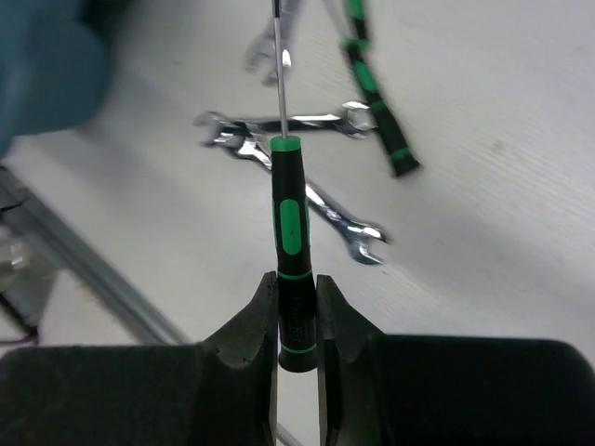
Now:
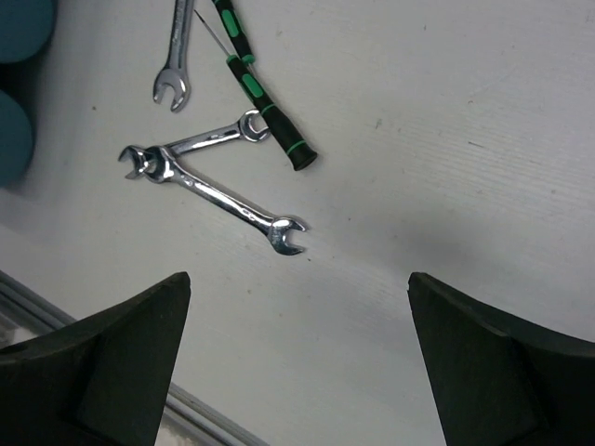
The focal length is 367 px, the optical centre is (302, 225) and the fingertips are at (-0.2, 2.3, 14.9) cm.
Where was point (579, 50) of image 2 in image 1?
out of view
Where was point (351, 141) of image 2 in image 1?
[462, 159]
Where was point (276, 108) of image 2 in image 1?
[385, 106]
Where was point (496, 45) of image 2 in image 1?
out of view
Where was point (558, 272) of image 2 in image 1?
out of view
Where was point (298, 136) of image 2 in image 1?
[403, 141]
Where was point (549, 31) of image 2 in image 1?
out of view
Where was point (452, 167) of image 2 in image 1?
[574, 213]
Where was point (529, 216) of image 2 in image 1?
out of view
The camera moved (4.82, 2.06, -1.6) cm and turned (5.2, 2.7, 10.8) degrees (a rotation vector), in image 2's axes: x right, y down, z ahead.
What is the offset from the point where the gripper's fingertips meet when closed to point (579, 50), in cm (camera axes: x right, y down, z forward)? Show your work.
Same point in image 1: out of view, so can't triangulate
Depth ≈ 20.3 cm
Right of the camera ≈ 15.6 cm
Down from the camera ≈ -9.8 cm
Offset = (right, down, depth) − fingertips = (15.6, -9.8, 20.3) − (-0.2, 2.3, 14.9) = (15.8, -12.1, 5.4) cm
Would the fingertips close on that exact spot? no
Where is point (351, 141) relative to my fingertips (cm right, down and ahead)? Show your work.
Same point in image 1: (462, 159)
Lens distortion: small
Corrected for the turn = (462, 159) rotated by (-5.2, -2.7, -10.8) degrees = (428, 167)
Parallax in x = 428 − 351 = 77 px
Pixels from centre = 428 − 302 = 126 px
Depth = (focal length × move right − pixels from centre × move ahead) ÷ parallax = (367 × 4.82 − 126 × (-1.6)) ÷ 77 = (1768.94 − (-201.6)) ÷ 77 = 1970.54 ÷ 77 = 25.6 cm
Right of the camera = (x − centre x) × depth ÷ focal length = (351 − 302) × 25.6 ÷ 367 = 3.4 cm
Down from the camera = (y − centre y) × depth ÷ focal length = (141 − 225) × 25.6 ÷ 367 = -5.9 cm
Offset = (right, down, depth) − fingertips = (3.4, -5.9, 25.6) − (-0.2, 2.3, 14.9) = (3.6, -8.2, 10.7) cm
Would the fingertips close on that exact spot? no
